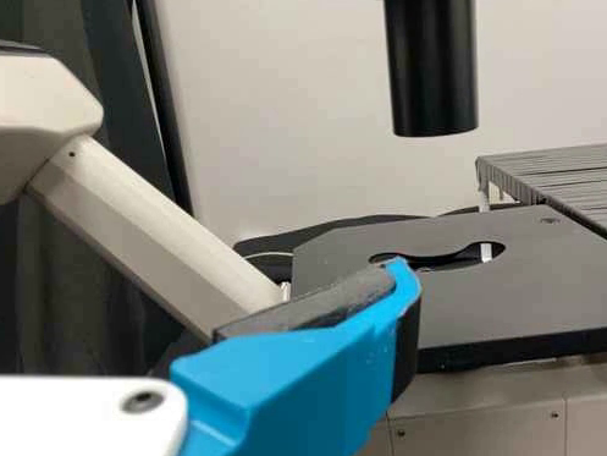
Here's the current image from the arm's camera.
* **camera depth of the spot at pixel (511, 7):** 1.03 m
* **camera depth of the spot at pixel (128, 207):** 0.37 m
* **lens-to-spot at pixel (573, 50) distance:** 1.04 m
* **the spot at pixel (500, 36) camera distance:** 1.04 m
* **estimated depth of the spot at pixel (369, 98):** 1.10 m
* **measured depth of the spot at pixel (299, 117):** 1.13 m
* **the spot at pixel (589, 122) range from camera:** 1.08 m
